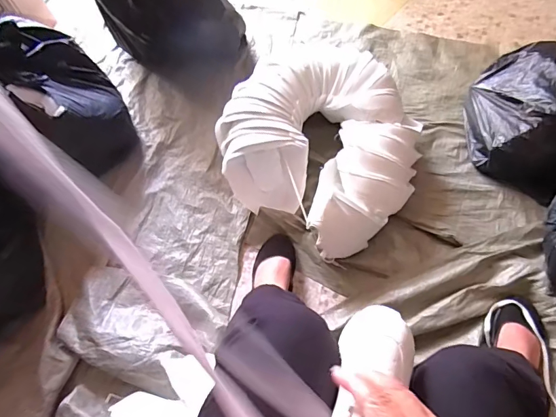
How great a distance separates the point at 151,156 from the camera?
3.707ft

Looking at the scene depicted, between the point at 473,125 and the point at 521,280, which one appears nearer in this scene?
the point at 521,280

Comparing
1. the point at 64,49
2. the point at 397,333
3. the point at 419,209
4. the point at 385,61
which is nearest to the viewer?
the point at 397,333

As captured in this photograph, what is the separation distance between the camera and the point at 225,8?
114.0 centimetres

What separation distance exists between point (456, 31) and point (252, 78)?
737mm

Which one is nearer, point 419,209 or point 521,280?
point 521,280

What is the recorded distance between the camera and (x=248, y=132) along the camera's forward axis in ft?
3.20

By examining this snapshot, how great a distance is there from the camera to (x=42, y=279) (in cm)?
91.7

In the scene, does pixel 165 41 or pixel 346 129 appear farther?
pixel 165 41

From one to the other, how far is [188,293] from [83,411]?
274 mm

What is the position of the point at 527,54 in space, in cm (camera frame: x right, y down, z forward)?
(60.8, -37.5, 95.6)

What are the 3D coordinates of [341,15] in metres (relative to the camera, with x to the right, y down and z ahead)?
(0.215, -0.647, 1.364)

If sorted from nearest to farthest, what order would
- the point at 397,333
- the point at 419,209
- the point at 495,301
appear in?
the point at 397,333
the point at 495,301
the point at 419,209

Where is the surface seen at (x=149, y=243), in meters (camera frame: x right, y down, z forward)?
(-0.297, 0.082, 0.986)

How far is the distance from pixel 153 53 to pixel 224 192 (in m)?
0.47

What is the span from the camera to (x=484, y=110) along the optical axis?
989 mm

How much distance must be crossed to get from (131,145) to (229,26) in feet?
1.40

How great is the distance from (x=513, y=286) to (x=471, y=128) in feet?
1.36

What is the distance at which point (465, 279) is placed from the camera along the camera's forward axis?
2.721 ft

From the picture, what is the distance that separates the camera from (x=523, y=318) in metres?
0.77

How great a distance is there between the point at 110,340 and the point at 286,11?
3.796ft

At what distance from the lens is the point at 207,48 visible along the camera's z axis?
116.9 cm

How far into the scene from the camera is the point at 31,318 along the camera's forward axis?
0.91 m
